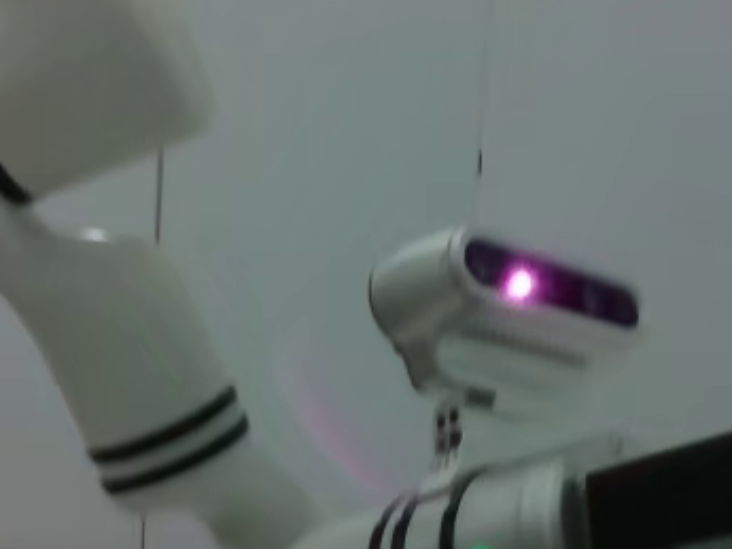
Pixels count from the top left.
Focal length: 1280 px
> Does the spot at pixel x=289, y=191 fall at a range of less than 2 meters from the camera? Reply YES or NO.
YES
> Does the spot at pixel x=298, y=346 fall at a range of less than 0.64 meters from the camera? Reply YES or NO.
NO
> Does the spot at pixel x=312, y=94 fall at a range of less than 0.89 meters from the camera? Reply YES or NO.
NO
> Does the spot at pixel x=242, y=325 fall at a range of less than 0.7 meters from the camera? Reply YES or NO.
NO
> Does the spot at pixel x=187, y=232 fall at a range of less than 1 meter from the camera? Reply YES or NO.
NO
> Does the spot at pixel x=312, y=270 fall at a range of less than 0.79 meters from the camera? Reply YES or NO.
NO
